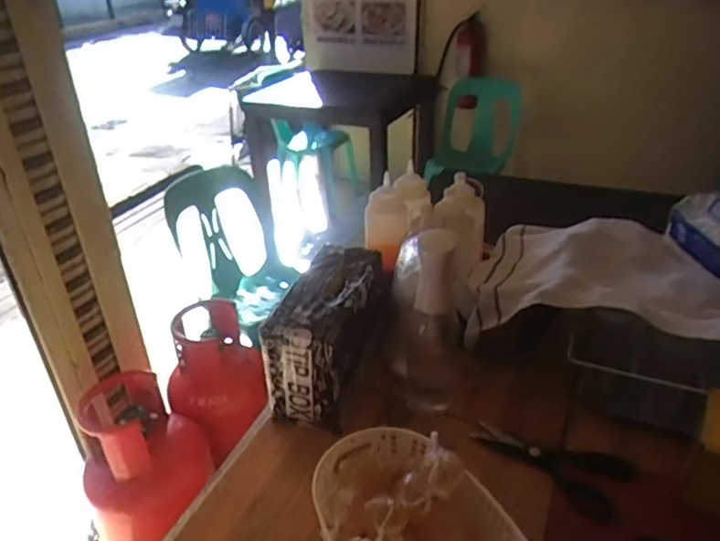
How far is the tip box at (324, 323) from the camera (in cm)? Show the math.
Endpoints: (359, 247), (275, 416)
Real size ≈ 28.6 cm
Size in the image = √((359 − 275)² + (416 − 247)²) = 189 px
Focal length ≈ 560 px
Distance from the camera = focal length × real size / size in the image = 560 × 28.6 / 189 = 84.7 cm
